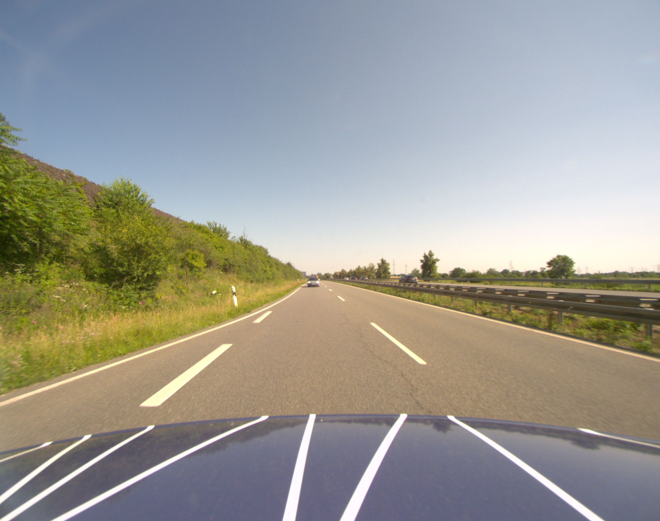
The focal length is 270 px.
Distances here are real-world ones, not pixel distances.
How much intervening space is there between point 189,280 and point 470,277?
41.3 metres

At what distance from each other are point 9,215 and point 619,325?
14.9 m

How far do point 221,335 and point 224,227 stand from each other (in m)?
26.0

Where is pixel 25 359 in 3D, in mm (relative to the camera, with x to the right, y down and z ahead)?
(-5390, 1731, 4271)

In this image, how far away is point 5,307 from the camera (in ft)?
21.3

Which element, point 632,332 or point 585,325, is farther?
point 585,325

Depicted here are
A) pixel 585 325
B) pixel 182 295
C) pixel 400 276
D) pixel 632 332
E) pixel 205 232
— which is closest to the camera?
pixel 632 332

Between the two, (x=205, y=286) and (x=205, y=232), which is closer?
(x=205, y=286)

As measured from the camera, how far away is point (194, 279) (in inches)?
682

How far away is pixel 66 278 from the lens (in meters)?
9.36

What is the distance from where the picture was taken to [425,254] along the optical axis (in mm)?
60094

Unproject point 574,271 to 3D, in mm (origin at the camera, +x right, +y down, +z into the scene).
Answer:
(24446, 1243, 28842)

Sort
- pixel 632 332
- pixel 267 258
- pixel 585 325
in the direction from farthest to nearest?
1. pixel 267 258
2. pixel 585 325
3. pixel 632 332

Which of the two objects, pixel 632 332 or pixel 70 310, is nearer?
pixel 632 332

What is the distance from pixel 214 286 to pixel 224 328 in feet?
34.5

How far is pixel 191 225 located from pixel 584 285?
37591 millimetres

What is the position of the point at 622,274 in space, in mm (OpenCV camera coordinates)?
(25302, 1333, 25254)

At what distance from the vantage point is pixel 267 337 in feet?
24.3

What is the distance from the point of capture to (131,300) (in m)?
9.52

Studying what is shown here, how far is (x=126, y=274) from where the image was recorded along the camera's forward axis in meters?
10.7

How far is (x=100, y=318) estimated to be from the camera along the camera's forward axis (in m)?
8.47

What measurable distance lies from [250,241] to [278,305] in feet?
81.5

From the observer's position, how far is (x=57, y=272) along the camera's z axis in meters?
9.47
